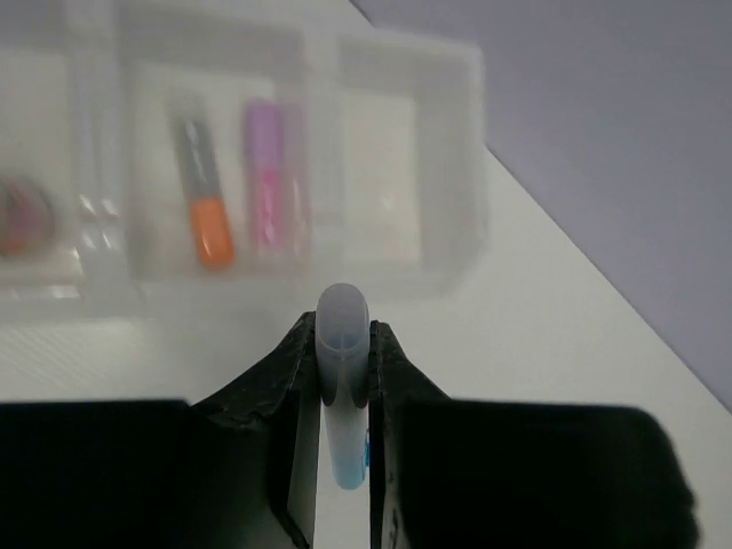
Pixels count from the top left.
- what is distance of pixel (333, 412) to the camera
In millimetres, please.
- Roughly 129 mm.
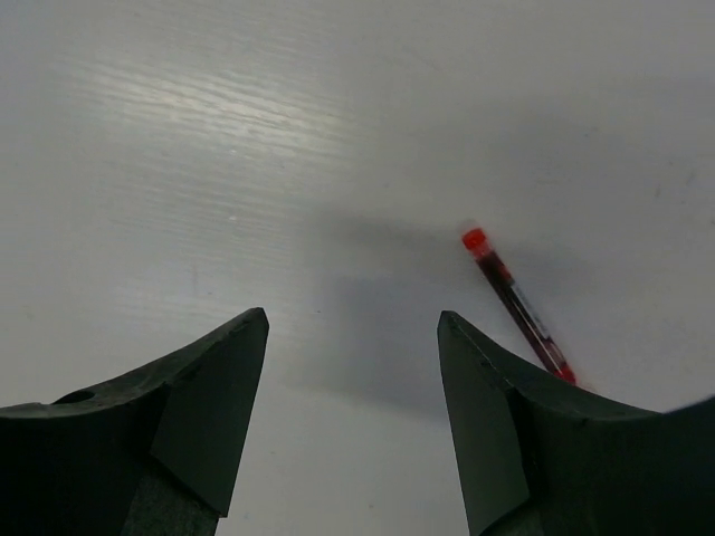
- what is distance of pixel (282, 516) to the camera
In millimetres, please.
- Roughly 234 mm.
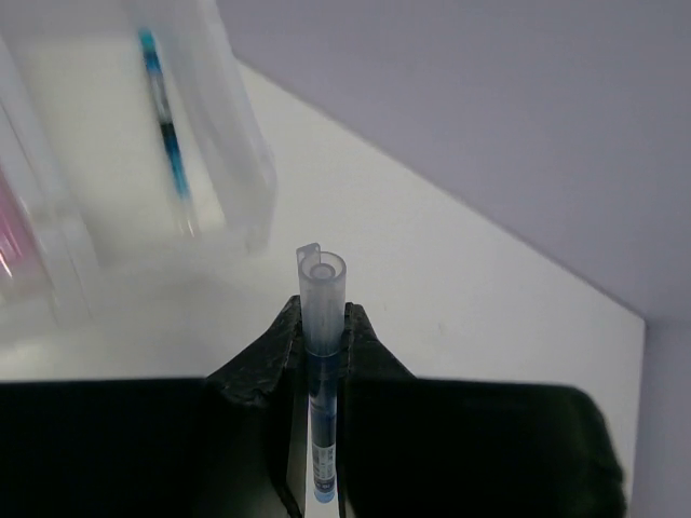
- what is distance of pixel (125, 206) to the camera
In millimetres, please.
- Roughly 281 mm.
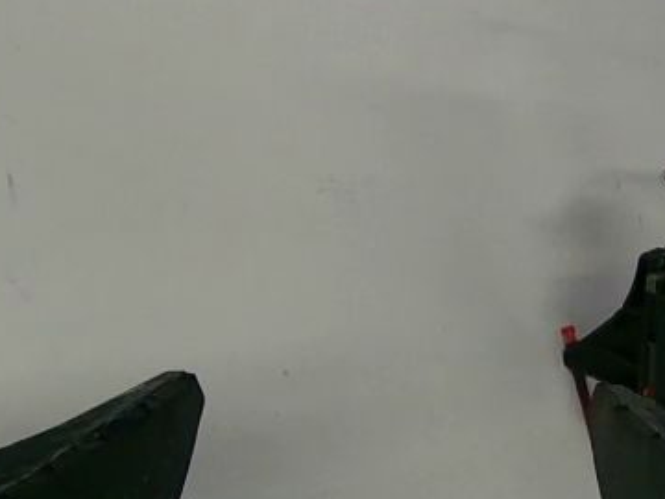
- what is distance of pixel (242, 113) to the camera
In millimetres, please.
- Roughly 423 mm.
